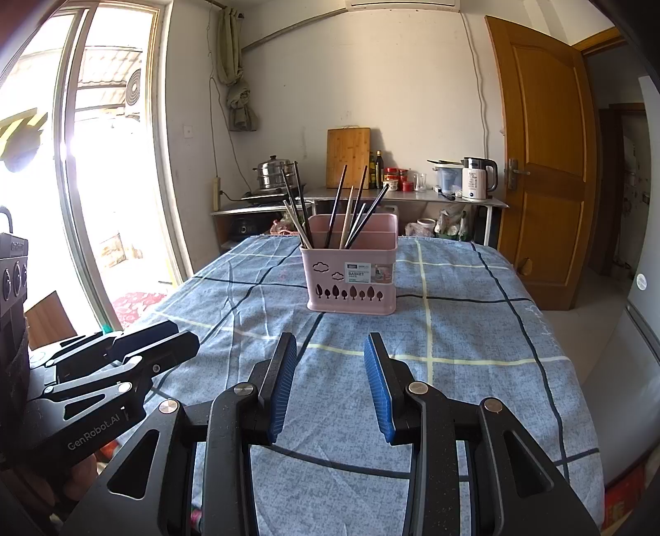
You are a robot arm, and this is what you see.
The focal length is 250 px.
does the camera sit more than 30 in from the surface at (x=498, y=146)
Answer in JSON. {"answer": true}
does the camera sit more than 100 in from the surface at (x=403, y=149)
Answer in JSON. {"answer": false}
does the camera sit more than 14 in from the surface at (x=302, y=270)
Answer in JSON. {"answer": true}
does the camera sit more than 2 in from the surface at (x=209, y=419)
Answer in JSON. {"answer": true}
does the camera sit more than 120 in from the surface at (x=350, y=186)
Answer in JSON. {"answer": false}
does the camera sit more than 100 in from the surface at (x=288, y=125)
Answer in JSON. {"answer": false}
